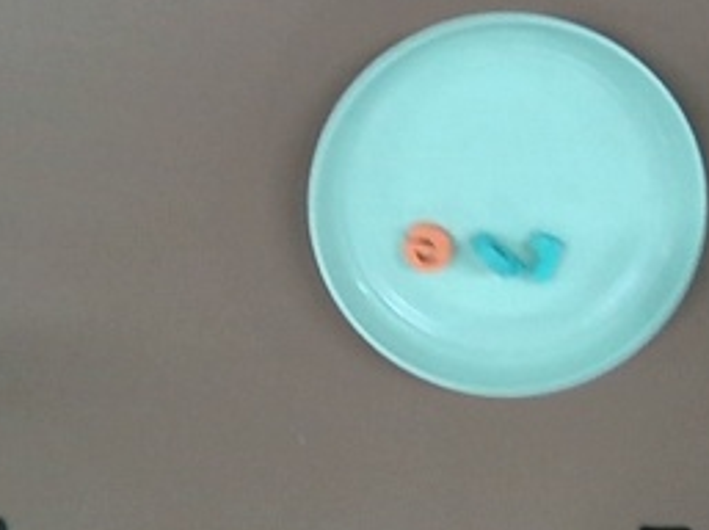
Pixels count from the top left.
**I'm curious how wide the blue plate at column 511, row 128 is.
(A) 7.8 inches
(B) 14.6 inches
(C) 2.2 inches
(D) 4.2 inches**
A

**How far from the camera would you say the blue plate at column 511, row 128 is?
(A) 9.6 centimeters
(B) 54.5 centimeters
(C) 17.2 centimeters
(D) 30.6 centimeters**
B

